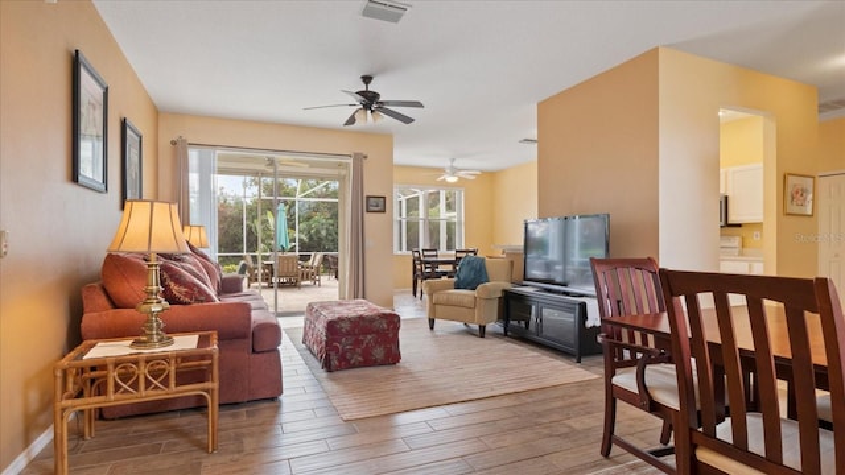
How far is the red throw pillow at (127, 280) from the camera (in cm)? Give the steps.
Endpoints: (123, 253), (123, 308)
Actual size ≈ 32.7 cm
Size in the image = 308 - 253 = 55 px
Focal length ≈ 440 px
Distance = focal length * actual size / size in the image = 440 * 32.7 / 55 = 261.6 cm
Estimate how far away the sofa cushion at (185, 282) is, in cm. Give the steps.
Endpoints: (162, 260), (214, 302)
Actual size ≈ 42.7 cm
Size in the image = sqrt((214 - 162)^2 + (302 - 260)^2) = 67 px
Distance = focal length * actual size / size in the image = 440 * 42.7 / 67 = 280.4 cm
